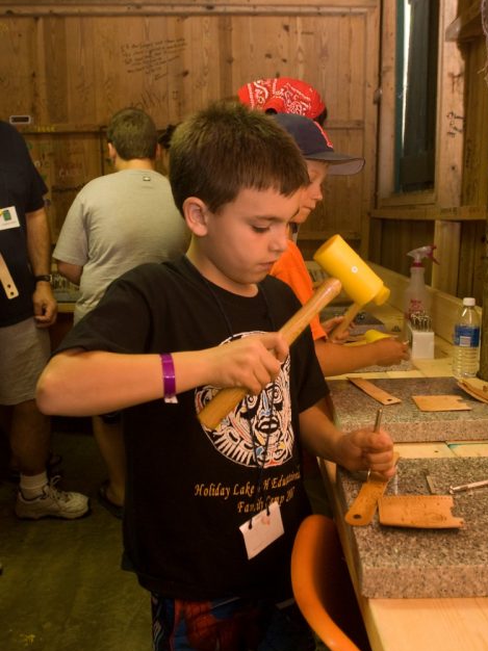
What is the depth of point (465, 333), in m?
2.033
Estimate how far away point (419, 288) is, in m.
2.690
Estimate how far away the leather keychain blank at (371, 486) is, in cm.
104.5
